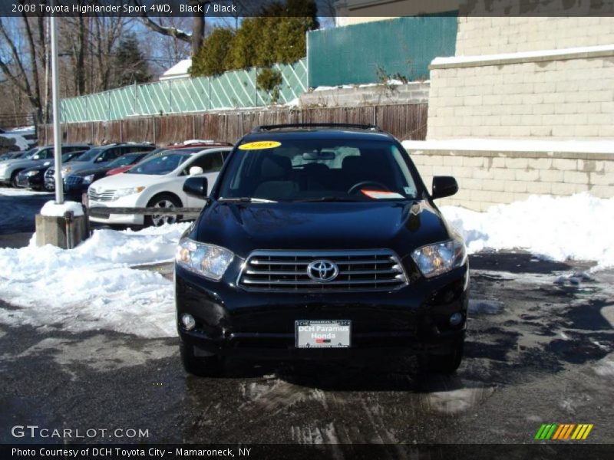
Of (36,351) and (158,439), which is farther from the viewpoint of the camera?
(36,351)

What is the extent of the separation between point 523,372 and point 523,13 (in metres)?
10.4

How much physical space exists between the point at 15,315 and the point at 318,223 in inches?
144

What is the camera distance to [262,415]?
4.10 m

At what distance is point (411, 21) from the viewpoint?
20.1 m

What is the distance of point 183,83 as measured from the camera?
107ft

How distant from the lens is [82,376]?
4.80 m

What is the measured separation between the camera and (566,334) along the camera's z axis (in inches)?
227

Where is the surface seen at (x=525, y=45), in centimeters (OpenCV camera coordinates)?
(442, -373, 1330)

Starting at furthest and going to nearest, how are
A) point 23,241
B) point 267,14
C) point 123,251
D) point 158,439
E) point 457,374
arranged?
point 267,14 > point 23,241 > point 123,251 > point 457,374 > point 158,439

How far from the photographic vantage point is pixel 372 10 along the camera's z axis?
1101 inches

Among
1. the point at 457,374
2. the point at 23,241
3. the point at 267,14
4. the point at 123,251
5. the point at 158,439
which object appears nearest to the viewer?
the point at 158,439

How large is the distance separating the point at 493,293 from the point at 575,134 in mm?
6295

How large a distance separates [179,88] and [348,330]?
3078cm

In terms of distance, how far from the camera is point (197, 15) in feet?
118

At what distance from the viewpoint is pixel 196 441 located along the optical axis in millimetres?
3760

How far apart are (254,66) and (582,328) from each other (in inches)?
930

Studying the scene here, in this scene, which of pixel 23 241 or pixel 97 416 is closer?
pixel 97 416

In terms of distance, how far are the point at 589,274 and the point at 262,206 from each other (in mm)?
5018

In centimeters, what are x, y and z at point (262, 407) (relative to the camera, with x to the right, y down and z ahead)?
(-29, 114, 423)

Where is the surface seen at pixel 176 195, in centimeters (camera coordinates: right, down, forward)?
(-249, -65, 1253)

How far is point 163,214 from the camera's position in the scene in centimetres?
1103

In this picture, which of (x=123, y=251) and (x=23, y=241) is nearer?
(x=123, y=251)
